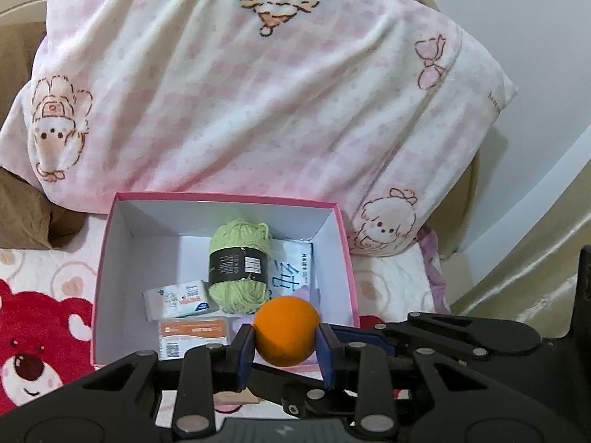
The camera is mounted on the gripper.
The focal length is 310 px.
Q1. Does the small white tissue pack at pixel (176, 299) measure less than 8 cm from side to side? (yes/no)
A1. yes

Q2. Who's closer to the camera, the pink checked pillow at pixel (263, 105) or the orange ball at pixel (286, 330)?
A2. The orange ball is nearer.

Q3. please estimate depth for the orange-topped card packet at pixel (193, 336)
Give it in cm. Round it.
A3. Depth: 36 cm.

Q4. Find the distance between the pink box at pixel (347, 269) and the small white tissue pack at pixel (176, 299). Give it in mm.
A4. About 217 mm apart.

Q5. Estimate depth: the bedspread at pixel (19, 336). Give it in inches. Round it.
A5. 12 in, roughly.

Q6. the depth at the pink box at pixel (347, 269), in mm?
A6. Maybe 371 mm.

